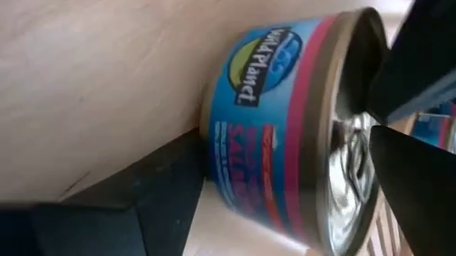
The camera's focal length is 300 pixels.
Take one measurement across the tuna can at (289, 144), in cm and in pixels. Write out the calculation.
True span ~ 6.6 cm
Edges: (284, 233), (297, 21)
Apparent span = sqrt((297 - 284)**2 + (233 - 21)**2) = 212 px
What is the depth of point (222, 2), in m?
0.093
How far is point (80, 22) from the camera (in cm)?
6.3
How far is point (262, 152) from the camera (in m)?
0.081
